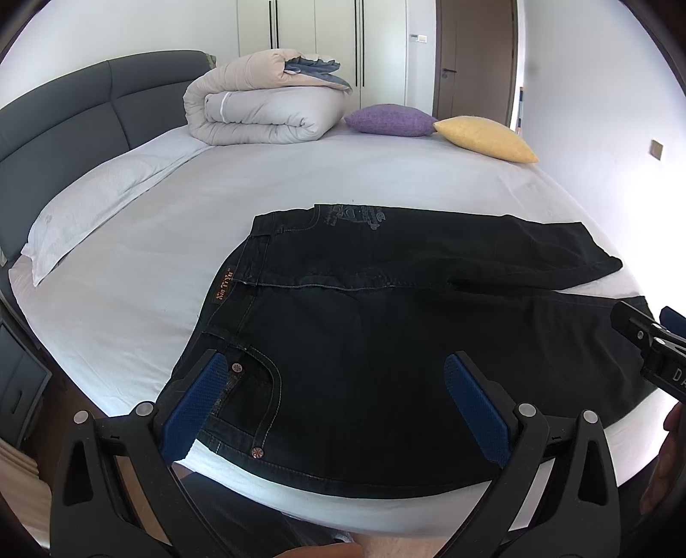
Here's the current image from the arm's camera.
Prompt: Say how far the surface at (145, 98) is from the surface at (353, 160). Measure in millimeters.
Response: That's roughly 1714mm.

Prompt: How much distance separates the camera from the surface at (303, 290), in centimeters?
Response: 35.9cm or so.

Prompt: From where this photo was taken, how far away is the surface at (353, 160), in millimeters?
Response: 806mm or so.

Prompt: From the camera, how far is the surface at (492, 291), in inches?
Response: Roughly 13.4in.

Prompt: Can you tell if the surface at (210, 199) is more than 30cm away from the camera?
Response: yes

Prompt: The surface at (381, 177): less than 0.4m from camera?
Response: no

